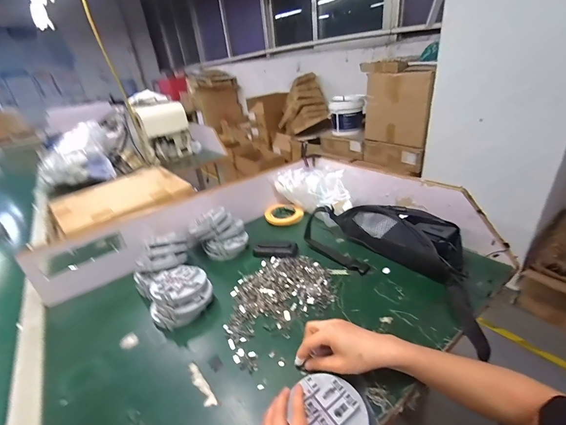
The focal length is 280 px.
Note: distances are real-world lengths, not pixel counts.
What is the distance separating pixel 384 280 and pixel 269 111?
7.358ft

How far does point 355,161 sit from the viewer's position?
181.1 centimetres

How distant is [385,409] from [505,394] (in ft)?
0.481

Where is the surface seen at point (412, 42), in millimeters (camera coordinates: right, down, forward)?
(835, -1094, 1802)

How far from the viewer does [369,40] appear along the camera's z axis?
6.619 feet

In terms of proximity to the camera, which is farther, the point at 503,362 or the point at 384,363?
the point at 503,362

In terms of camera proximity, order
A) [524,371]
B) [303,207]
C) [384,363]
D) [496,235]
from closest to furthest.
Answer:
[384,363] → [496,235] → [303,207] → [524,371]

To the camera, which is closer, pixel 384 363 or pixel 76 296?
pixel 384 363

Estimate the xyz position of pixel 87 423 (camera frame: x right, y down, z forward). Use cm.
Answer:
(-26.7, 28.7, 38.2)

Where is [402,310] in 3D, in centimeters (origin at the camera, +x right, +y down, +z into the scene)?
(21.4, 17.4, 50.0)

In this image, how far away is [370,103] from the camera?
1.577m

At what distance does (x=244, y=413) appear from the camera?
37.6 centimetres

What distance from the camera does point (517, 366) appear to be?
3.916 ft

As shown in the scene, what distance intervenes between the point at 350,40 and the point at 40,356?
8.045 feet

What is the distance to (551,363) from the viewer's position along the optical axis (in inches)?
45.38

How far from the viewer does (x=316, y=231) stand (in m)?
0.756

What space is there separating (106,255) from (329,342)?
52.9 cm

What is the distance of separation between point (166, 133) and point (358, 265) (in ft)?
3.923

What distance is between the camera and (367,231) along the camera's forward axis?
65.0 centimetres

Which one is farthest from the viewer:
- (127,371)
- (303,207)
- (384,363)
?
(303,207)

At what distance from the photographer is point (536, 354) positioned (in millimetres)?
1186

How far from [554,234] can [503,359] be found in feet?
2.399

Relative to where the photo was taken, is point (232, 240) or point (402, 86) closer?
point (232, 240)
